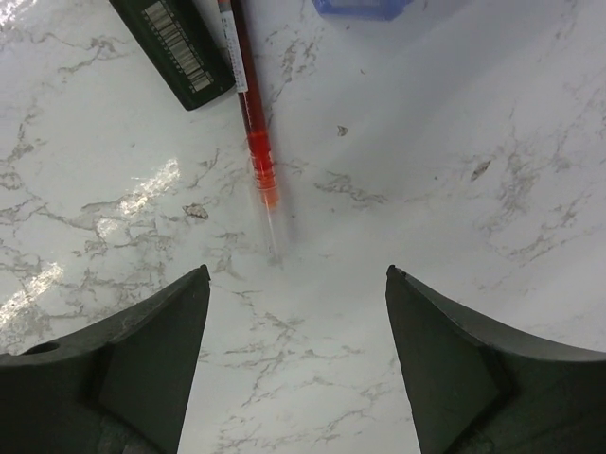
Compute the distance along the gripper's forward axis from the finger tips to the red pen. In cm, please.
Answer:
approximately 5.2 cm
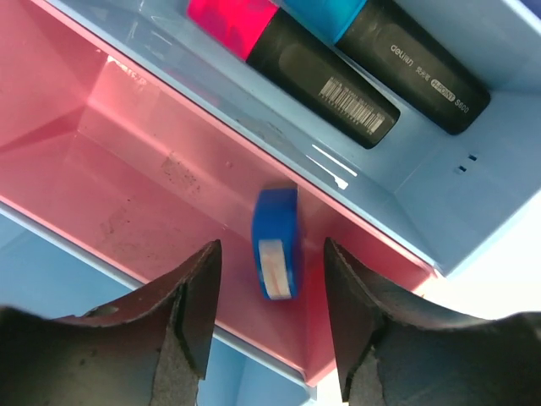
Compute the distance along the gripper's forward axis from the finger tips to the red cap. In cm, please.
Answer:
approximately 7.0 cm
